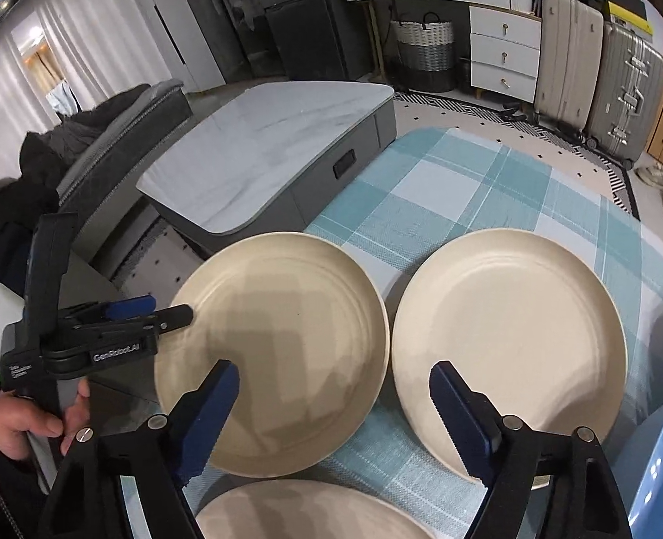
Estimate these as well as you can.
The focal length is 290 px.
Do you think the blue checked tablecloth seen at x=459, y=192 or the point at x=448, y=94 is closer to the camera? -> the blue checked tablecloth seen at x=459, y=192
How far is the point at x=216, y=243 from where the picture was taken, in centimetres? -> roughly 48.6cm
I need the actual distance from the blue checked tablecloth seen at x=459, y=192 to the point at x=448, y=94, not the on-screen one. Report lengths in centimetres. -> roughly 139.5cm
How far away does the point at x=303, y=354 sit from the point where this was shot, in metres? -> roughly 0.205m
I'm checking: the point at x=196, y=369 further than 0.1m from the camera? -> yes
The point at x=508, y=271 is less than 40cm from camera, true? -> yes
